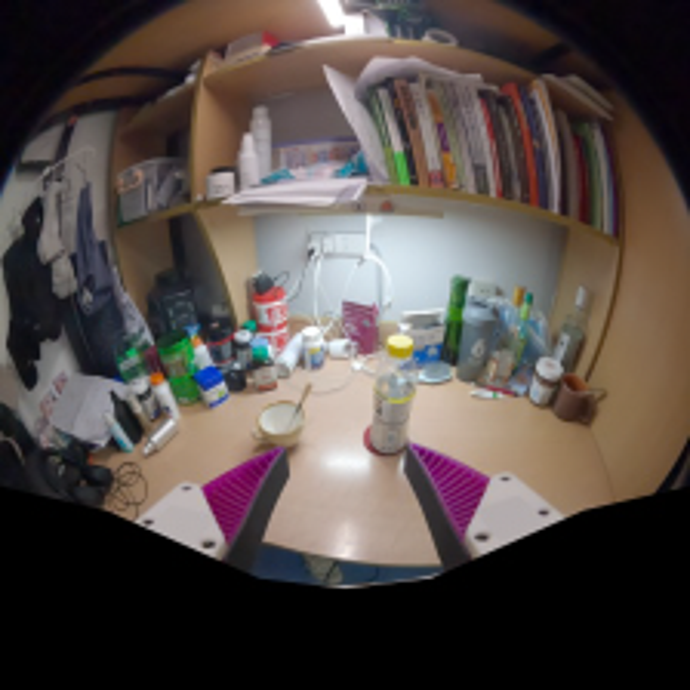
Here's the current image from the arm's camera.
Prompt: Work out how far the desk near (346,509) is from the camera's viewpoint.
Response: 15.4 in

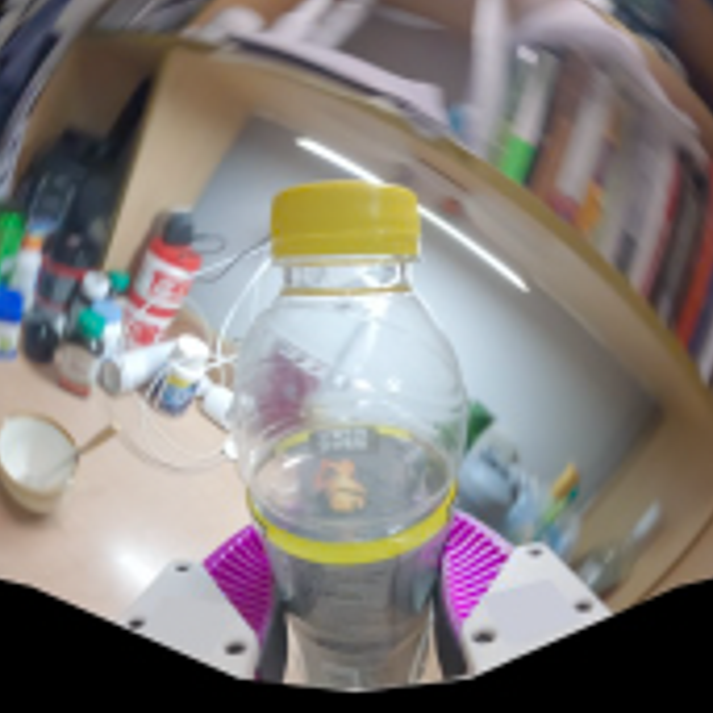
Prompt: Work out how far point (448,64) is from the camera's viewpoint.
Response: 20.4 in

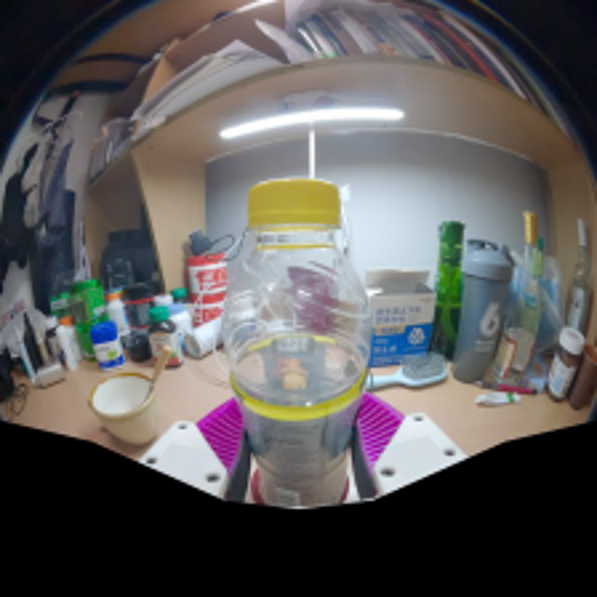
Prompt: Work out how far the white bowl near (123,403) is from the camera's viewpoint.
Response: 8.3 in

